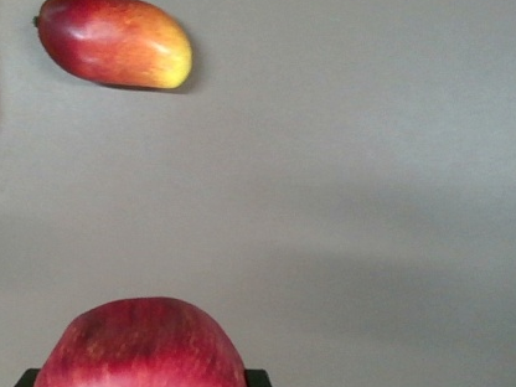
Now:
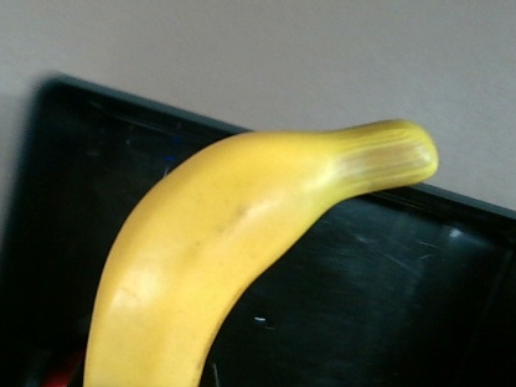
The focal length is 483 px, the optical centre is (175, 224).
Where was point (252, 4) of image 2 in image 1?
out of view
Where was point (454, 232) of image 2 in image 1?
out of view
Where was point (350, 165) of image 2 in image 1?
out of view
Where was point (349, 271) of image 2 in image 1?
out of view
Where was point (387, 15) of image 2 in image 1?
out of view
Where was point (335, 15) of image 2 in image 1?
out of view
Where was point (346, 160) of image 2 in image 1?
out of view
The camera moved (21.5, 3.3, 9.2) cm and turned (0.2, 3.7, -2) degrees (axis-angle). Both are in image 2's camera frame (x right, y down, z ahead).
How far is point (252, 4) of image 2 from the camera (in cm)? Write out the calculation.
Same point in image 1: out of view, so can't triangulate
Estimated depth: about 30.2 cm
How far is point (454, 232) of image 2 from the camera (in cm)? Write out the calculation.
Same point in image 1: out of view, so can't triangulate
Estimated depth: about 32.3 cm
